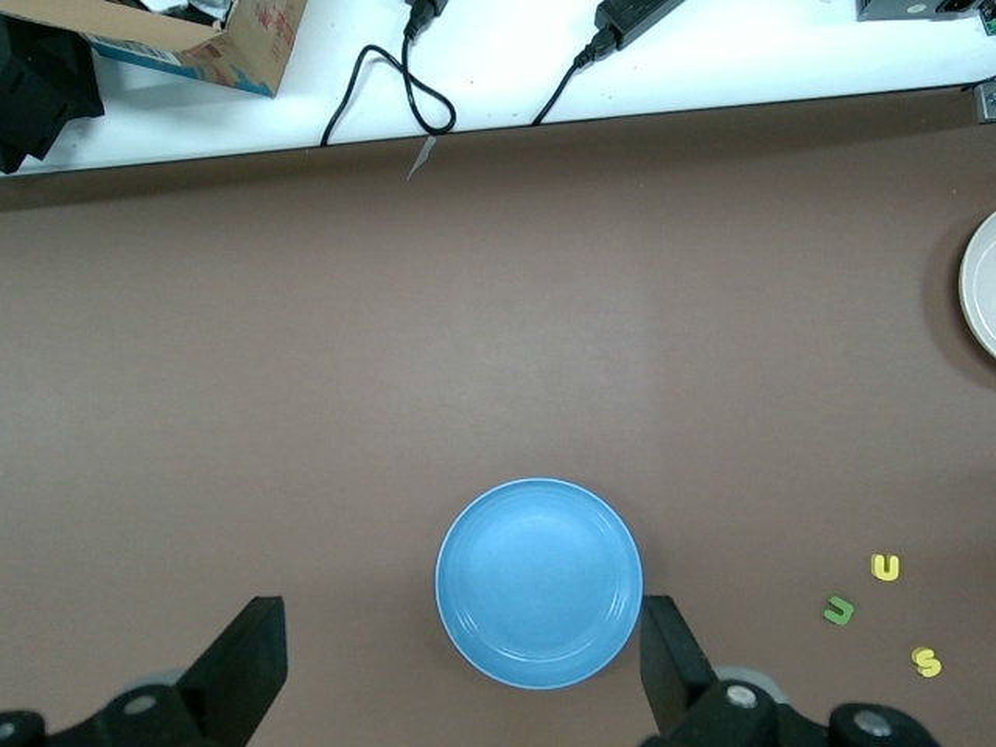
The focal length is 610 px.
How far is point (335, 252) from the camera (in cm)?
63.8
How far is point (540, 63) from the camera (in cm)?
66.0
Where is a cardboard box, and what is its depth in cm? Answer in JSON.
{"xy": [243, 53], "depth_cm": 58.8}
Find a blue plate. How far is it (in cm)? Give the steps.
Position in the image: (537, 568)
Edge pixels: (539, 478), (539, 688)
Apparent size = 688 - 478 = 210 px
True size ≈ 19.9 cm
Depth = focal length · true size / apparent size = 610 · 19.9 / 210 = 57.8 cm
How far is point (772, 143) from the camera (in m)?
0.641
